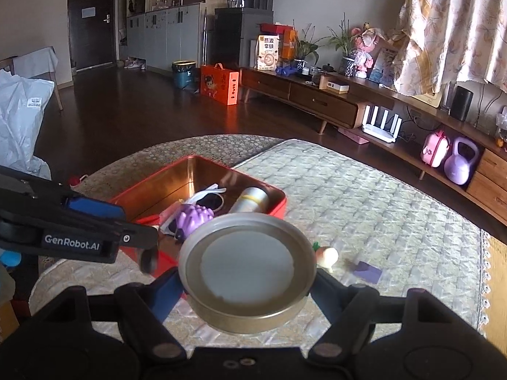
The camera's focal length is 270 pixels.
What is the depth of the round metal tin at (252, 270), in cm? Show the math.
Actual size ≈ 6.6 cm
Edges: (184, 289), (314, 254)
Apparent size = √((314 - 184)² + (289 - 254)²) = 135 px
Depth = focal length · actual size / apparent size = 270 · 6.6 / 135 = 13.2 cm
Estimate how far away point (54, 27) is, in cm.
244.0
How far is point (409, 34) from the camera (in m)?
1.18
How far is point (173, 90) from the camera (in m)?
2.69
